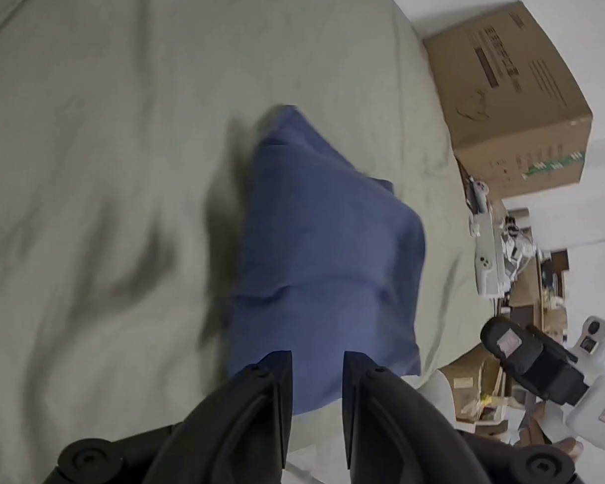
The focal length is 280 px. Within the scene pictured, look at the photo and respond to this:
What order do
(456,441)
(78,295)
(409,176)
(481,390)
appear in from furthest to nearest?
(481,390) > (409,176) > (78,295) > (456,441)

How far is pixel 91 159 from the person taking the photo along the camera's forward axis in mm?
126

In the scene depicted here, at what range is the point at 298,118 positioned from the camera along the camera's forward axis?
24.6 centimetres

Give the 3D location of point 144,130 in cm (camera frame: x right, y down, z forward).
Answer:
(-10.0, -6.8, 15.0)

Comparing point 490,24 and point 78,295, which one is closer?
point 78,295

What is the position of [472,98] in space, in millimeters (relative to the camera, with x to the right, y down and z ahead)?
(571, -488, 755)

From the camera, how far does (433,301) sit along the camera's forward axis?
435 millimetres

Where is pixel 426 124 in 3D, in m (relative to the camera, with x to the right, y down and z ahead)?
(0.291, -0.280, 0.588)

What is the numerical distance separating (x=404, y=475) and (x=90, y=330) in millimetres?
149

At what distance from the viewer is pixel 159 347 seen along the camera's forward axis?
14.1 centimetres

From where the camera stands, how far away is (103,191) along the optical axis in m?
0.130

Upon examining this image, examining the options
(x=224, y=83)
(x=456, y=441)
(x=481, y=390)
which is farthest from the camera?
(x=481, y=390)

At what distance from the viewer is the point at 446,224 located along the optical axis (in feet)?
1.843

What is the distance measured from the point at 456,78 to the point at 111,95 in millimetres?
1078

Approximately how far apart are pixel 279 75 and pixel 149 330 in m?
0.245

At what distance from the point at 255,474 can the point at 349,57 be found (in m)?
0.466

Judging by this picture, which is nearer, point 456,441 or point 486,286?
point 456,441

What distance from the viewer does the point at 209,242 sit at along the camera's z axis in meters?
0.175

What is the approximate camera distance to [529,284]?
1.371 metres

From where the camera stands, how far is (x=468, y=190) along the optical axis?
85.6 centimetres

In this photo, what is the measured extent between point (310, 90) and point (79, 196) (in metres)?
0.246

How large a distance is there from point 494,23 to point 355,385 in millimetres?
1301

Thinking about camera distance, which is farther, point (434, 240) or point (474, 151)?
point (474, 151)
